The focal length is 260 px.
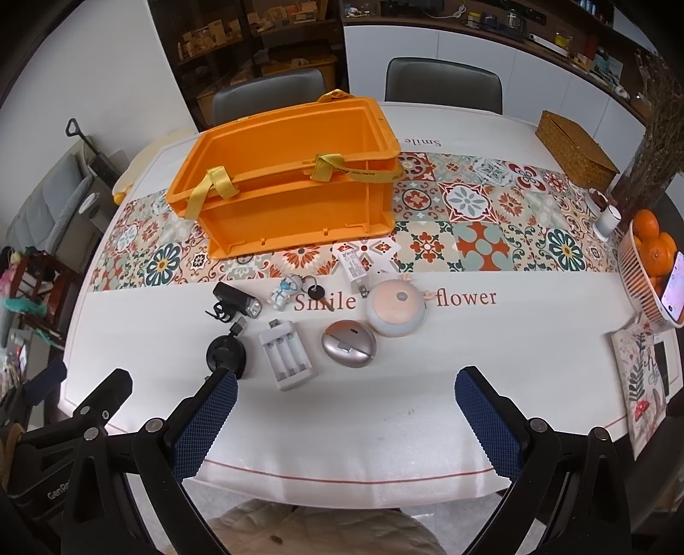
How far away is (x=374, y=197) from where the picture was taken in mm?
315

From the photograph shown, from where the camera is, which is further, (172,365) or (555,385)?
(172,365)

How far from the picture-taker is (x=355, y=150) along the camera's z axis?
0.417m

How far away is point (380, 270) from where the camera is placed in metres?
0.356

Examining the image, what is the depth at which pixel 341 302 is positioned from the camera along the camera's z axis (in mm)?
340

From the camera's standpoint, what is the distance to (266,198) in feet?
0.992

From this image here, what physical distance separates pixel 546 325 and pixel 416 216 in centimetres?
26.3

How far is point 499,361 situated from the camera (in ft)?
0.936

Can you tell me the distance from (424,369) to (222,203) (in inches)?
12.27

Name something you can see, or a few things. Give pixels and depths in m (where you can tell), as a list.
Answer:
- white plug adapter (355, 267): 0.320 m
- white cup (607, 220)
- wicker box (575, 150)
- small figure keychain (285, 293): 0.332 m
- white battery charger (287, 355): 0.307 m
- silver oval case (349, 344): 0.285 m

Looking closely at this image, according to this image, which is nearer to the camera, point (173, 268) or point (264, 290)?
point (264, 290)

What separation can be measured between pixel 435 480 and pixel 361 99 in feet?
1.748

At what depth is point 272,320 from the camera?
336mm

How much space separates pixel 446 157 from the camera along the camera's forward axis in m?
0.467

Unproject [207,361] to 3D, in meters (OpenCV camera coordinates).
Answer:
(-0.175, 0.085, 0.292)

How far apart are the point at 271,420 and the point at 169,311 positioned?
244 mm

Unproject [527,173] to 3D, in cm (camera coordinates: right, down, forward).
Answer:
(40.5, -26.9, 44.2)
